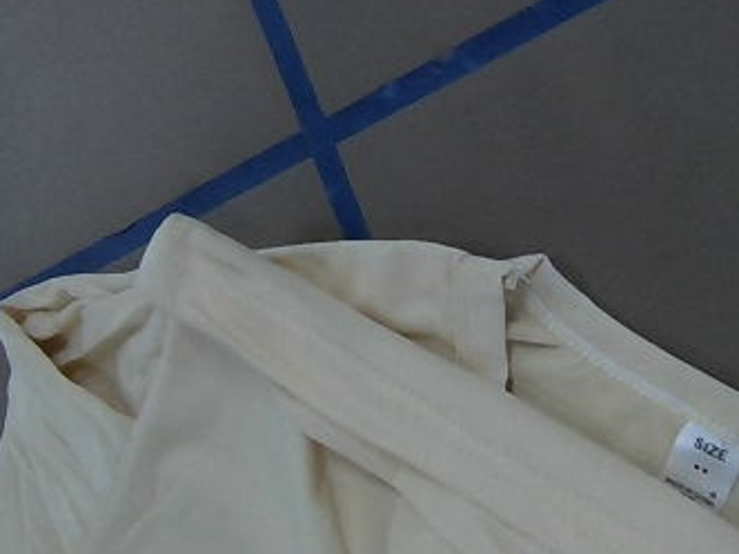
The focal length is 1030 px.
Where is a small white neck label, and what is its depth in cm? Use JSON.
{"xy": [702, 466], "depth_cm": 30.9}
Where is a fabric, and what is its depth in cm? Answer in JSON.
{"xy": [330, 506], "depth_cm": 36.1}
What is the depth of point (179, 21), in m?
0.38
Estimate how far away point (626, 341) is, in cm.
31.6
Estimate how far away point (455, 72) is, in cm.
33.3
